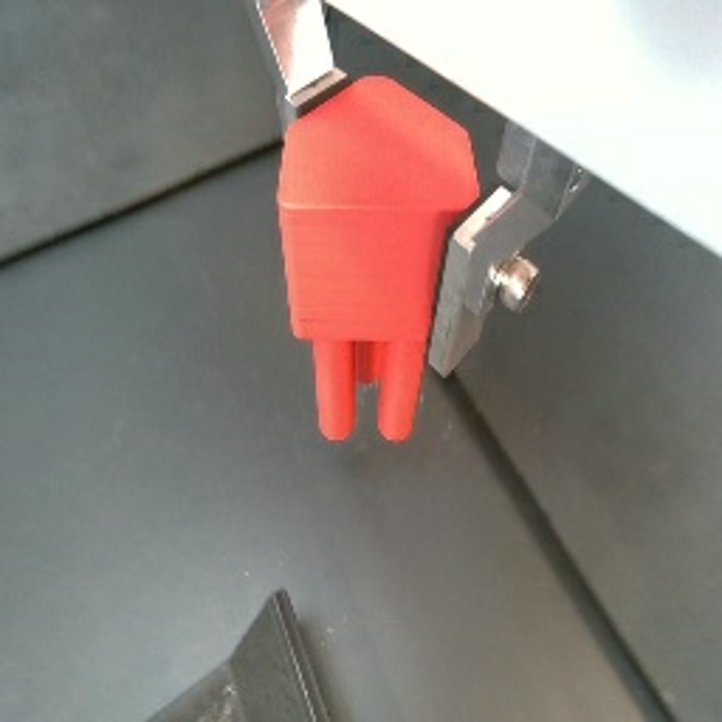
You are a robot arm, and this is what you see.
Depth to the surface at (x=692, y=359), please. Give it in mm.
177
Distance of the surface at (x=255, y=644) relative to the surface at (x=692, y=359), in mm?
195
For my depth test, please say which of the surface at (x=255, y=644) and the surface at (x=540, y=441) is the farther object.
surface at (x=540, y=441)
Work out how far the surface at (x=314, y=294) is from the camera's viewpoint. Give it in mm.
131
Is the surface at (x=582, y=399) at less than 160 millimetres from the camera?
nope
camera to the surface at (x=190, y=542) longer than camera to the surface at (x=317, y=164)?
yep
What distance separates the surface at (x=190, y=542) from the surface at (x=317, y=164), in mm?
156
